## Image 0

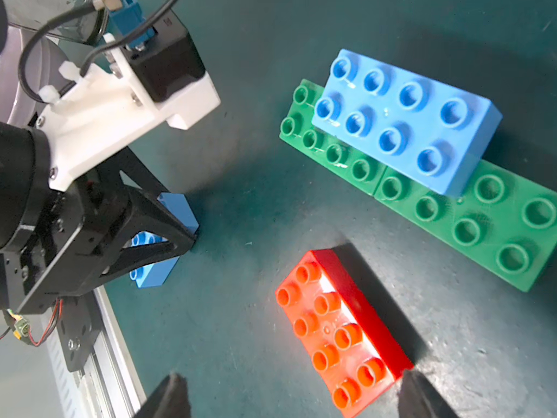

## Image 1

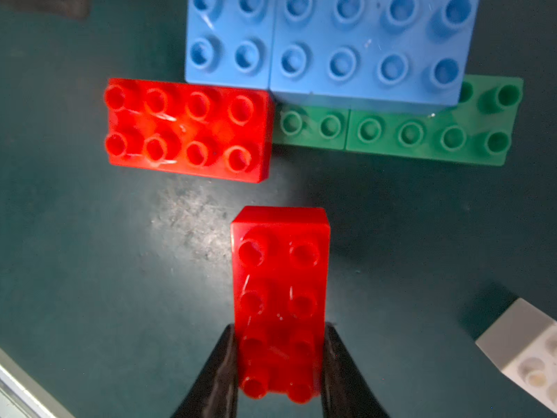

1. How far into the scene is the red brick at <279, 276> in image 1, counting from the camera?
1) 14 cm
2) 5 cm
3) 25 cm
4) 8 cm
4)
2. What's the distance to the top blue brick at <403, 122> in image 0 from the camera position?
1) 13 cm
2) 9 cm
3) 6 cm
1)
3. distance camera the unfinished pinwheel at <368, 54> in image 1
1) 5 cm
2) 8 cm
2)
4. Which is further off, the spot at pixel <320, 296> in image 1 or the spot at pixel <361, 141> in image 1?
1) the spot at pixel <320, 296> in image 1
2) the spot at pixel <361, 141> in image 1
2)
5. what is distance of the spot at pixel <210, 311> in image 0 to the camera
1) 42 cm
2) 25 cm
2)
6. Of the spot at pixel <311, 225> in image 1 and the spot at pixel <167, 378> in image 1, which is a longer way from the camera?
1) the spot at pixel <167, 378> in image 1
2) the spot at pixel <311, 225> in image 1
1)
